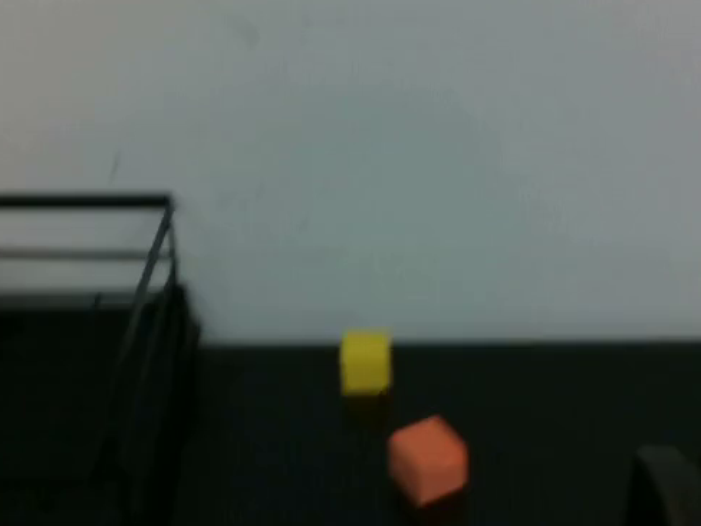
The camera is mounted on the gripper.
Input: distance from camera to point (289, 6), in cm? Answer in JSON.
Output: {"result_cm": 57}
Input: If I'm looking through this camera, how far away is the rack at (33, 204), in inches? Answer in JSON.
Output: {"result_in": 26}
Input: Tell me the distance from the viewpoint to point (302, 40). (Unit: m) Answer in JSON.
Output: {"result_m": 0.59}
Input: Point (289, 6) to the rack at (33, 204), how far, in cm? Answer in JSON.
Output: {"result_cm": 25}
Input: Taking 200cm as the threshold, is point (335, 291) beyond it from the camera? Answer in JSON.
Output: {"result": false}
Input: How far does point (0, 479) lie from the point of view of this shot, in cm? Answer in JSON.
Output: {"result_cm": 56}
